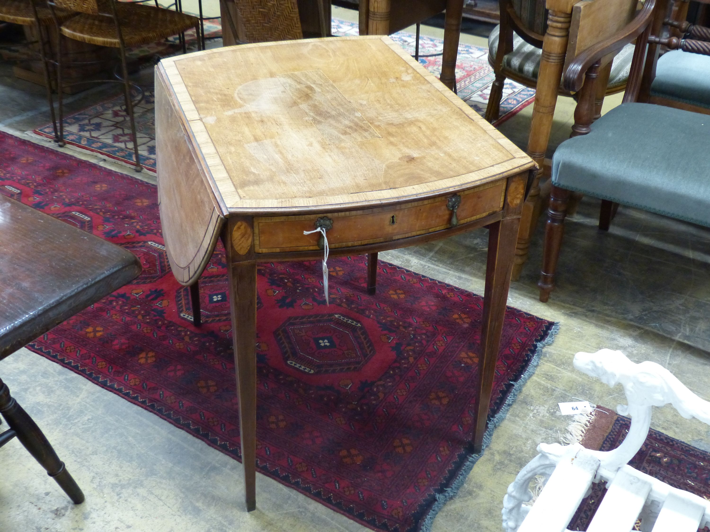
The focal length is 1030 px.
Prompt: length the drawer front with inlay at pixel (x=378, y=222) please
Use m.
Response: 0.478 meters

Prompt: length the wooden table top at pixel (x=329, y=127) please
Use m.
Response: 0.792 meters

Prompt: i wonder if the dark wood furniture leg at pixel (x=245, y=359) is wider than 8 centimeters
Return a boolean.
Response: false

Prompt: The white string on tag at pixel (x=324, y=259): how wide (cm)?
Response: 0.8 centimeters

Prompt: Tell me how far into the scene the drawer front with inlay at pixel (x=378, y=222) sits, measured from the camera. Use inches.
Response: 77.4 inches

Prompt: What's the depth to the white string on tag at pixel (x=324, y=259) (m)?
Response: 1.976 meters

